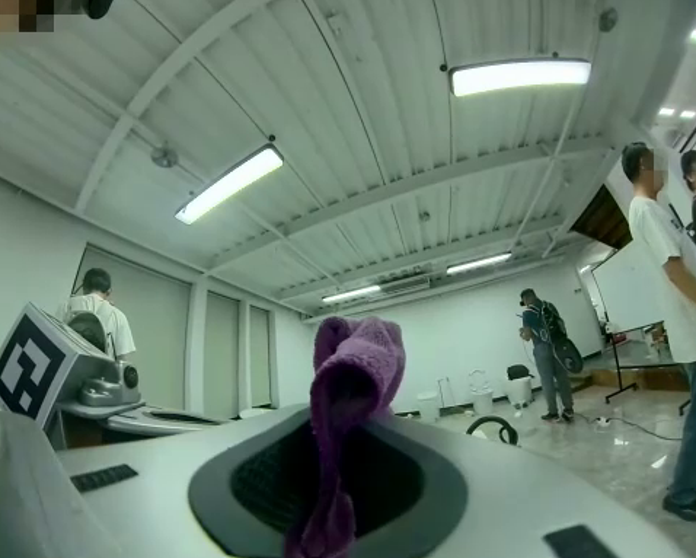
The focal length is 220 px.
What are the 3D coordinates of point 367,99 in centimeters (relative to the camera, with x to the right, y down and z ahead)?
(16.0, -135.5, 142.0)

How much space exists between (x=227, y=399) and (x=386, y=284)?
3.457 metres

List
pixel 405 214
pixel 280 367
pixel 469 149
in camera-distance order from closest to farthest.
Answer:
pixel 469 149 < pixel 405 214 < pixel 280 367

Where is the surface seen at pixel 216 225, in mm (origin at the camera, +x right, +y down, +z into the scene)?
(-1542, -655, 2320)

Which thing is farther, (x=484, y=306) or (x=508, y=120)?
(x=484, y=306)

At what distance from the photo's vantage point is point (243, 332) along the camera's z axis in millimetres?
3459

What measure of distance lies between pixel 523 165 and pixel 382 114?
154.5 cm

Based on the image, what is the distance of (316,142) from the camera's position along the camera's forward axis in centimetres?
169.4

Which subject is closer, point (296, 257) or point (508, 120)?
point (508, 120)

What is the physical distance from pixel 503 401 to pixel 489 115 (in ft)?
15.161

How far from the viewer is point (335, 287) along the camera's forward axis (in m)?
4.105

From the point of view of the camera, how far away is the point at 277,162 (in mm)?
1436

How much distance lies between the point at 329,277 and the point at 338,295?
43.7 centimetres

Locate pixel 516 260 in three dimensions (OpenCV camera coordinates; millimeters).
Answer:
(3597, -449, 4099)

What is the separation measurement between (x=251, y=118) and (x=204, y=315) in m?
2.618

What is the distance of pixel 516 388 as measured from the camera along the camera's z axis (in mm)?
3069

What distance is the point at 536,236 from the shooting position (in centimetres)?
341.4

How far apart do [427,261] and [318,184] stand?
225.0 cm

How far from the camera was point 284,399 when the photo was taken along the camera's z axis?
378.0cm

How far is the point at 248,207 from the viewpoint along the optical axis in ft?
6.952

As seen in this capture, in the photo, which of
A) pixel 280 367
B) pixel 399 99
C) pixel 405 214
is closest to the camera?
pixel 399 99

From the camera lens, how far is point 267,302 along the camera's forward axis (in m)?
4.224

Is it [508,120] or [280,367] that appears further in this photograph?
[280,367]
